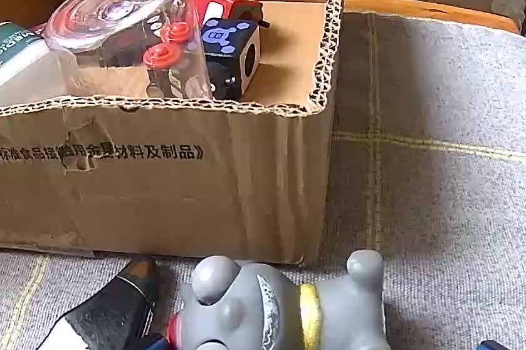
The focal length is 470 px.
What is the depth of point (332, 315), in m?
0.129
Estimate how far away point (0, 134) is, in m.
0.130
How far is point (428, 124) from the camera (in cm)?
25.5
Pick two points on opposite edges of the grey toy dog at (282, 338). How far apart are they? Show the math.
Actual size ≈ 6.0 cm
Edges: (172, 347), (384, 331)
Size in pixels = √((384 − 172)² + (347 − 331)²) = 213 px
